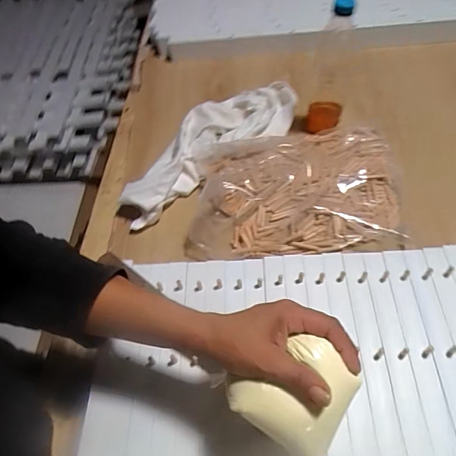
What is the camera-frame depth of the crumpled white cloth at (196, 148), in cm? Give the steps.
Opposite edges: (118, 202), (291, 86)
True size parallel to the image plane ≈ 35.4 cm
Apparent size = √((291 - 118)² + (202 - 86)²) = 208 px
Focal length ≈ 390 px
Distance from the camera = focal length × true size / apparent size = 390 × 35.4 / 208 = 66.4 cm
